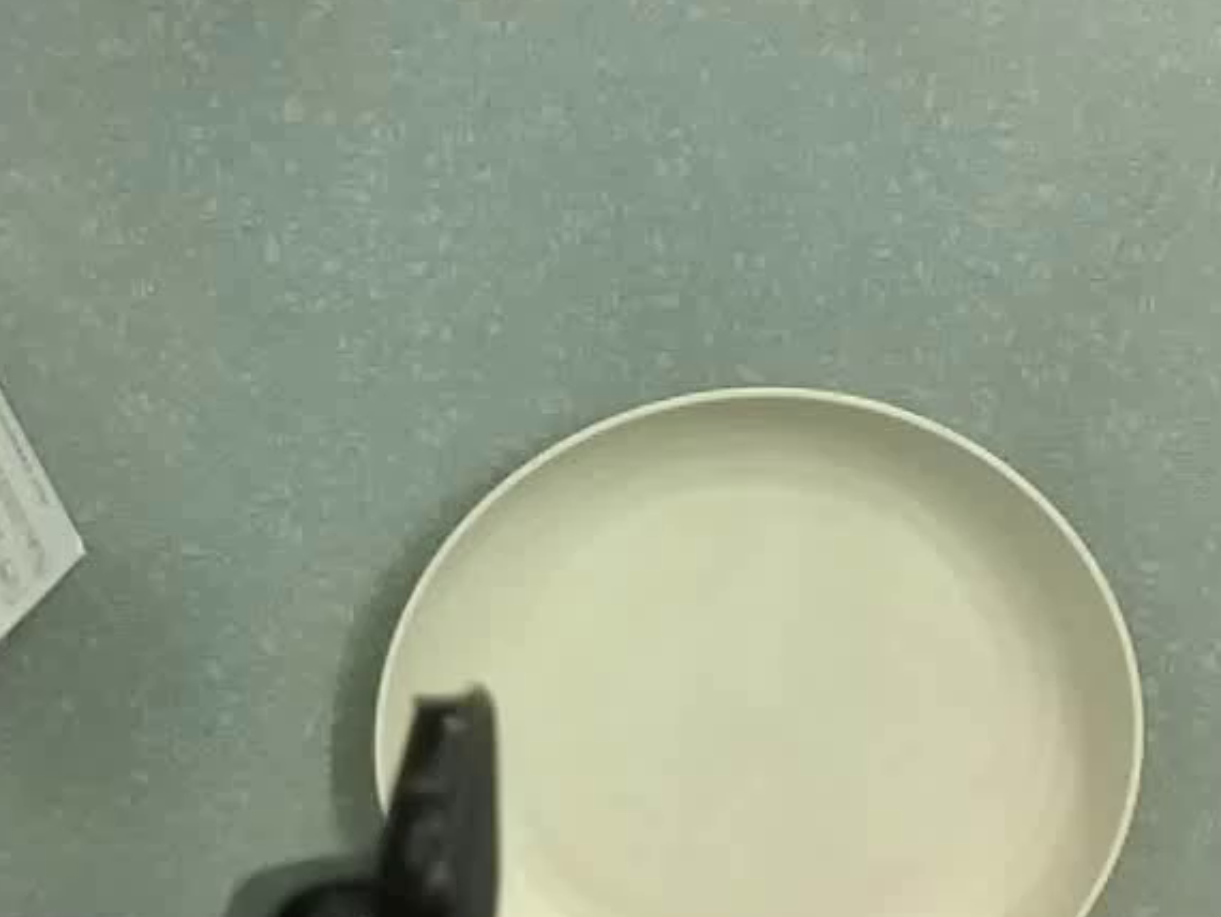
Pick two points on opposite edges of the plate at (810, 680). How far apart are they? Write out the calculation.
True size ≈ 25.7 cm
Edges: (430, 557), (1109, 876)
Size in the image = √((1109 - 430)² + (876 - 557)²) = 750 px
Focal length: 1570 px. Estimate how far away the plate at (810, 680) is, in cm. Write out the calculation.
Depth = focal length × true size / size in the image = 1570 × 25.7 / 750 = 53.8 cm
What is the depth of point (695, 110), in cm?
49.0
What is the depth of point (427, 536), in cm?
53.5
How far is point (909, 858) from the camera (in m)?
0.562
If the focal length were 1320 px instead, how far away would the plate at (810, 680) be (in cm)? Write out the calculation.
Depth = focal length × true size / size in the image = 1320 × 25.7 / 750 = 45.2 cm
